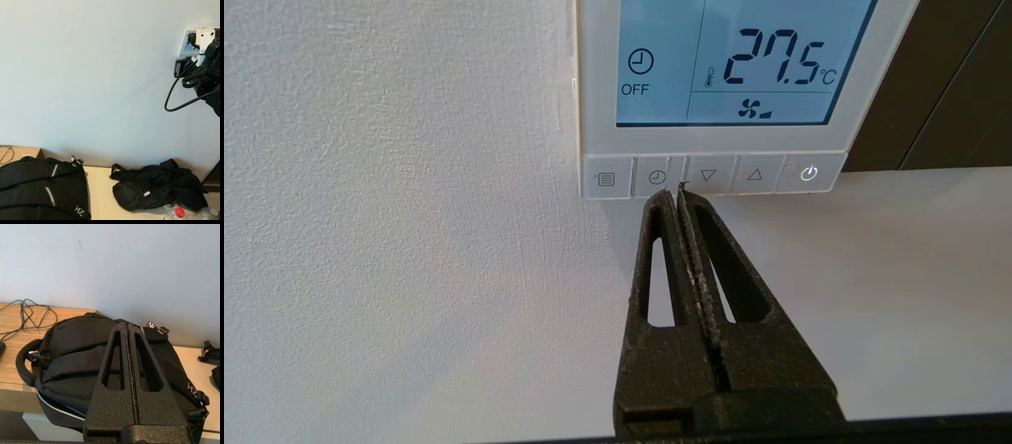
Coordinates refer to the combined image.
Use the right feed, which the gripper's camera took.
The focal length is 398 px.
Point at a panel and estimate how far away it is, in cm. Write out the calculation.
Pixel: (717, 143)
Opposite edges: (579, 99), (872, 99)
Apparent size = 872 − 579 = 293 px
Physical size ≈ 8.8 cm
Distance = focal length × physical size ÷ apparent size = 398 × 8.8 ÷ 293 = 12.0 cm
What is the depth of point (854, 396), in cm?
26.9
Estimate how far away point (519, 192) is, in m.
0.144
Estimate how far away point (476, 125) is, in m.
0.127
